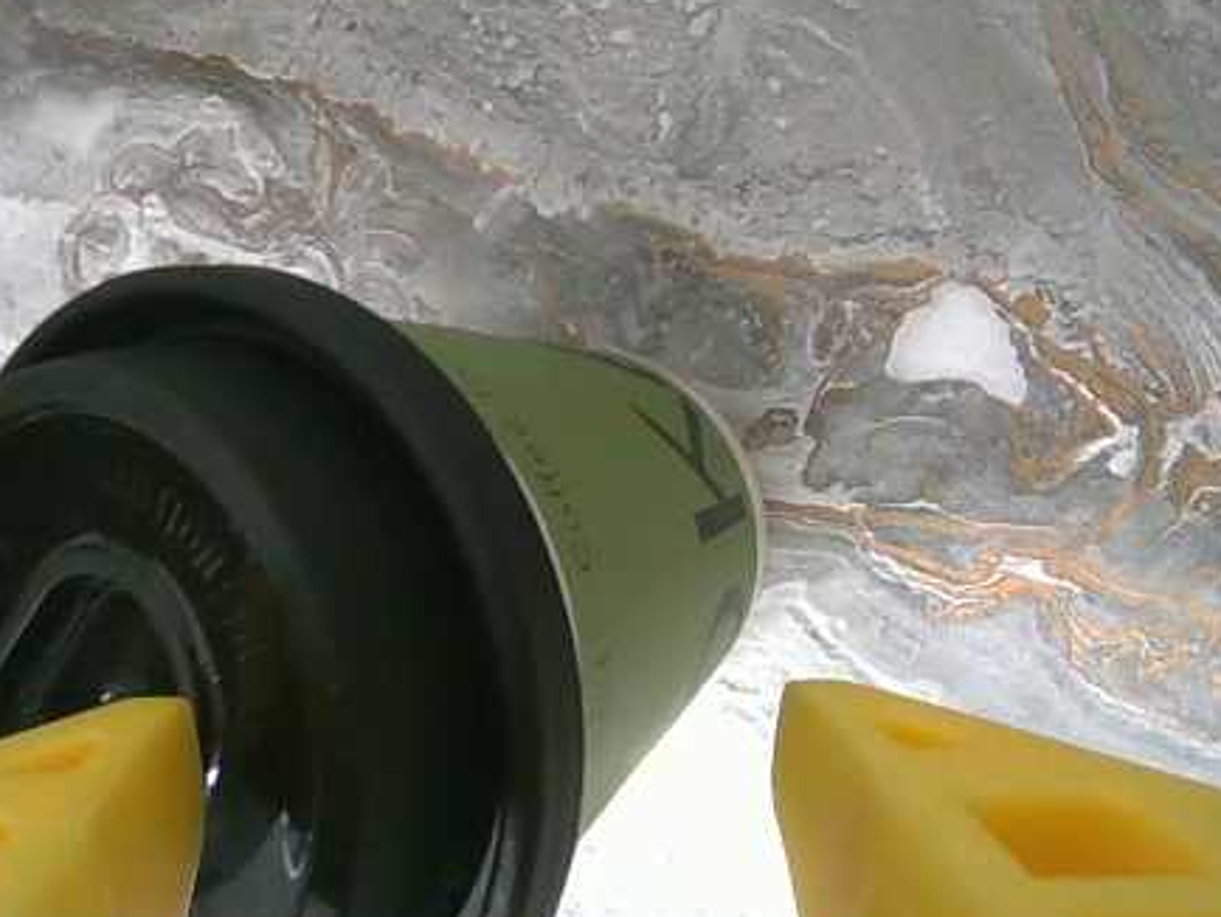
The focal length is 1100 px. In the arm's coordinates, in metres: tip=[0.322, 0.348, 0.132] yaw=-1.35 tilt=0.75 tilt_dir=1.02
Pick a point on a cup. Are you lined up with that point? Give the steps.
Cup: pixel (434, 569)
Spot straight below the gripper: (521, 723)
Gap right in the picture ≈ -0.006 m
Gap up in the picture ≈ 0.014 m
Picture right, in the arm's axes = (cos(yaw), sin(yaw)) = (cos(-1.35), sin(-1.35)) = (0.219, -0.976)
Picture up, in the arm's axes = (-sin(yaw), cos(yaw)) = (0.976, 0.219)
Move = gap right × picture right + gap up × picture up = -0.006 × (0.219, -0.976) + 0.014 × (0.976, 0.219) = (0.012, 0.009) m
New position = tip + move = (0.322, 0.348) + (0.012, 0.009) = (0.334, 0.357) m
Distance to move = √(0.012² + 0.009²) = 0.015 m
Lined up (within 0.02 m)? 0.015 < 0.02, so yes
